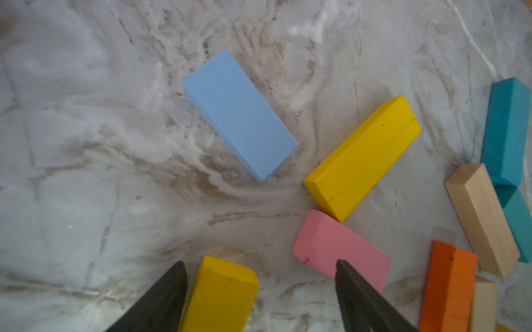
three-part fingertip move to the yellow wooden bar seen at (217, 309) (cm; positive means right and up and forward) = (-2.2, -0.9, -1.2)
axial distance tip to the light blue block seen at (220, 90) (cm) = 3.5
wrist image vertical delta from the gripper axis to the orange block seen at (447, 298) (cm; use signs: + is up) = -5.3
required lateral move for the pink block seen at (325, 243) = right
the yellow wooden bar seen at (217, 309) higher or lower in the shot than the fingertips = lower
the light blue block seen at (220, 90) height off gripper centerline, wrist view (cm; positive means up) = 7.7
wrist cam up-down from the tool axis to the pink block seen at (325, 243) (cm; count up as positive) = 0.4
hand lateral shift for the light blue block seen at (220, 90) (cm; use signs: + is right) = -2.1
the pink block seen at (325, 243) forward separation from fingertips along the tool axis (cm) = 1.3
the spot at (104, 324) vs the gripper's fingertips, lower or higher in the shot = lower
